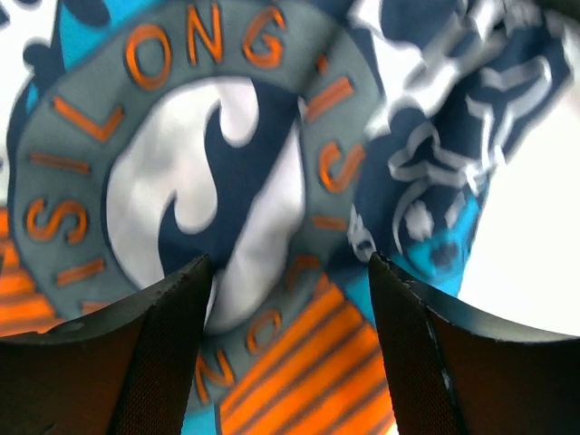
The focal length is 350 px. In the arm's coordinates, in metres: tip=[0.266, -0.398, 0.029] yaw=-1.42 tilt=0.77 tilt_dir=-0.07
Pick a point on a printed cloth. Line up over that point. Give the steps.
Printed cloth: pixel (227, 172)
Going straight down, the gripper lands at: (283, 261)
Error right in the image ≈ -0.023 m
Error up in the image ≈ 0.037 m
Image right, in the arm's axes = (cos(yaw), sin(yaw)) = (cos(-1.42), sin(-1.42)) = (0.150, -0.989)
Image up, in the arm's axes = (-sin(yaw), cos(yaw)) = (0.989, 0.150)
Move = error right × image right + error up × image up = -0.023 × (0.150, -0.989) + 0.037 × (0.989, 0.150) = (0.033, 0.028) m
Goal = tip + move = (0.266, -0.398) + (0.033, 0.028) = (0.299, -0.370) m
Distance to move = √(0.033² + 0.028²) = 0.043 m
Lined up before moving (within 0.02 m)? 0.043 ≥ 0.02, so no
